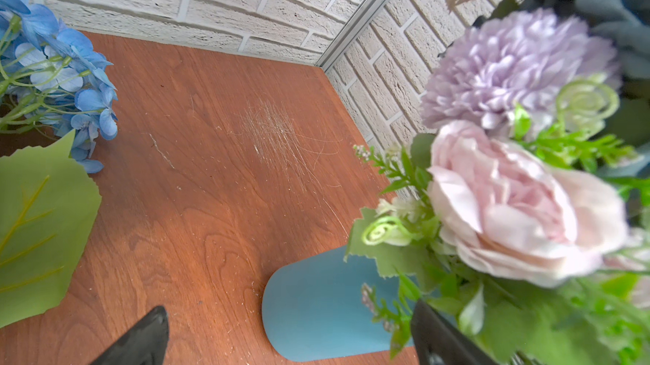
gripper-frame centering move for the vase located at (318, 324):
0.03 meters to the right; 0.13 meters down
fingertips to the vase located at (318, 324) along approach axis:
0.08 meters
